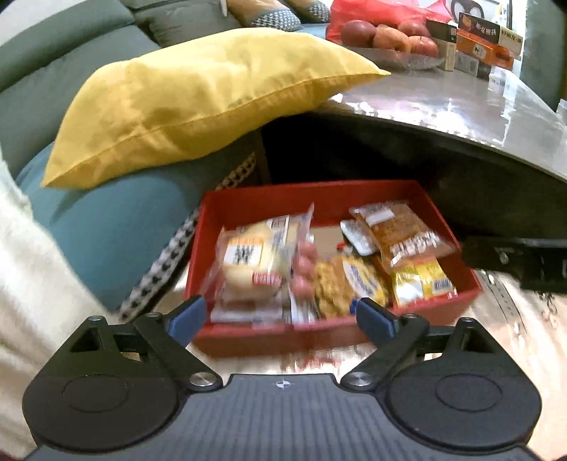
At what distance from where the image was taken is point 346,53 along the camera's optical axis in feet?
0.83

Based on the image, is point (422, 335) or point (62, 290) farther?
point (62, 290)

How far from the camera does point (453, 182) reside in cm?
33.3

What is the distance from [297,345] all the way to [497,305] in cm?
28.8

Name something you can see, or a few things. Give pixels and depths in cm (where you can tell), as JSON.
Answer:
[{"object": "brown cake packet", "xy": [400, 230]}, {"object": "sausage packet", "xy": [305, 270], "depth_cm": 25.8}, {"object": "red box", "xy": [248, 202]}, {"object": "teal cushion", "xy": [116, 227]}, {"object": "pale bread packet", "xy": [248, 262], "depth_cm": 25.4}, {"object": "yellow pillow", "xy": [198, 95]}]

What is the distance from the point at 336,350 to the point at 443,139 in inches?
11.41

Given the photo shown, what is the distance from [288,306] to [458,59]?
72.6 centimetres

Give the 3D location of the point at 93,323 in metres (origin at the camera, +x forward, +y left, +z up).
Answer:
(0.077, 0.072, -0.033)

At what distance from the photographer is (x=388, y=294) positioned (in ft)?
0.85

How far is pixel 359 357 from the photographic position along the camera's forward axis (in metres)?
0.25

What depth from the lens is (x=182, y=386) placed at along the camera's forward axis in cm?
5.6

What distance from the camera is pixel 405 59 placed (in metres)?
0.45

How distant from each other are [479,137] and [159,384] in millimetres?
397

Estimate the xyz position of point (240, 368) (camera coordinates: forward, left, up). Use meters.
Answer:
(0.257, 0.048, -0.141)

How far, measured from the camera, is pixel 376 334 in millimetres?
109

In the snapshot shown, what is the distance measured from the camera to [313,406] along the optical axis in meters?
0.05

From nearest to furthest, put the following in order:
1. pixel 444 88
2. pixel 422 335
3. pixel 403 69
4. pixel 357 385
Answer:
pixel 357 385 < pixel 422 335 < pixel 444 88 < pixel 403 69

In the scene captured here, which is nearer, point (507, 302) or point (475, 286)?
point (475, 286)
